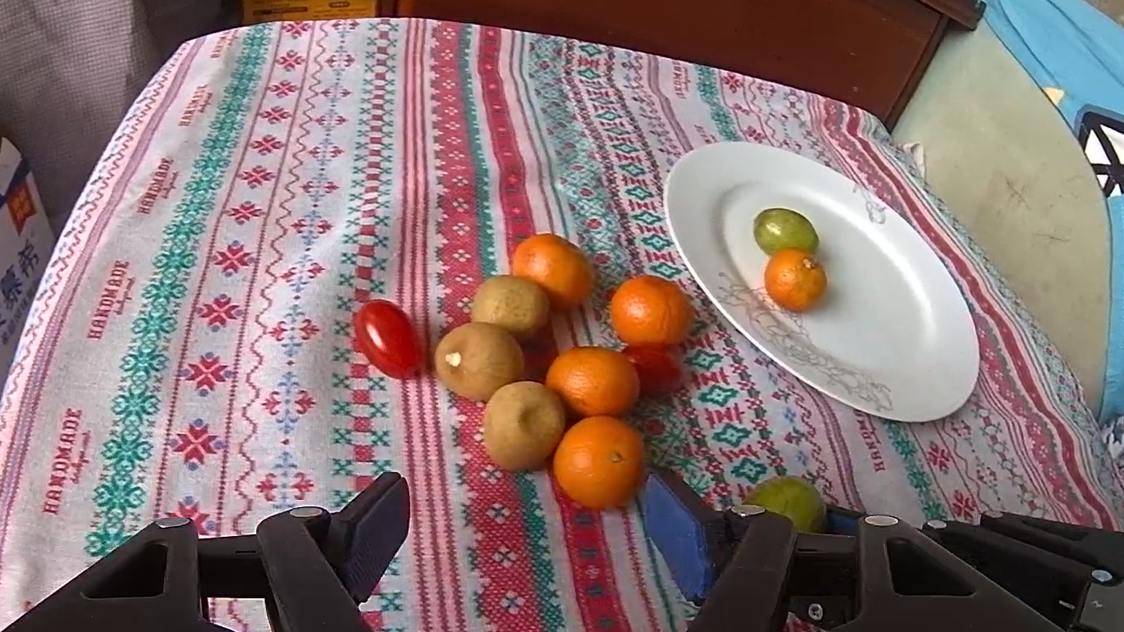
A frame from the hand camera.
(1) Edge to edge, how wide is the glossy red tomato located at (383, 330)? Roughly is fine.
Solution: 2 centimeters
(2) how long is the thing, the glossy red tomato located at (383, 330)
Roughly is fine.
Solution: 3 centimeters
(3) For the glossy red tomato located at (383, 330) and the white plate located at (889, 341), whose distance to the camera is larger?
Solution: the white plate
